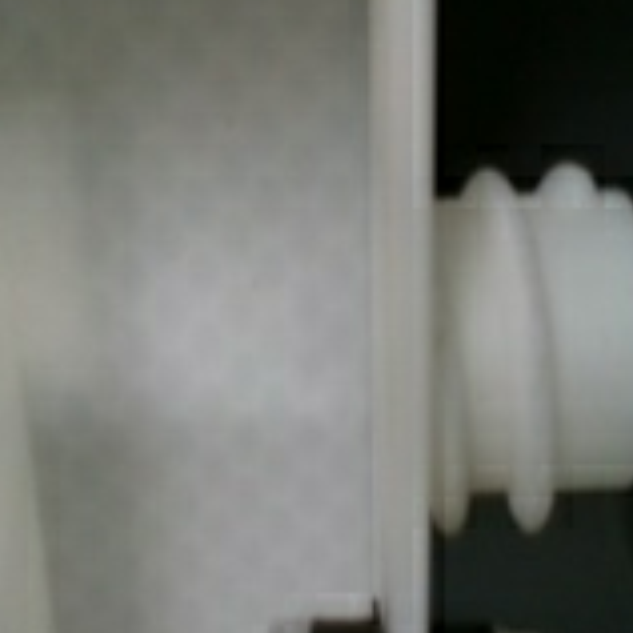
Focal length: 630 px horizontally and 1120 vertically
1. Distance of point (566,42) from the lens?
Seen from the camera, point (566,42) lies at a depth of 97 mm.
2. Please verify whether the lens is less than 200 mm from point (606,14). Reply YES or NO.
YES
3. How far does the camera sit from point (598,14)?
Measured from the camera, point (598,14) is 96 mm away.
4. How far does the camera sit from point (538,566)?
From the viewpoint of this photo, point (538,566) is 115 mm away.
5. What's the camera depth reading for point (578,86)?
The distance from the camera to point (578,86) is 98 mm.
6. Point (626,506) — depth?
From the viewpoint of this photo, point (626,506) is 112 mm away.
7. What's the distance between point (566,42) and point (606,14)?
In the real scene, point (566,42) and point (606,14) are separated by 6 mm, point to point.
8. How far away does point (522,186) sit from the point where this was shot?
In this image, the depth of point (522,186) is roughly 101 mm.
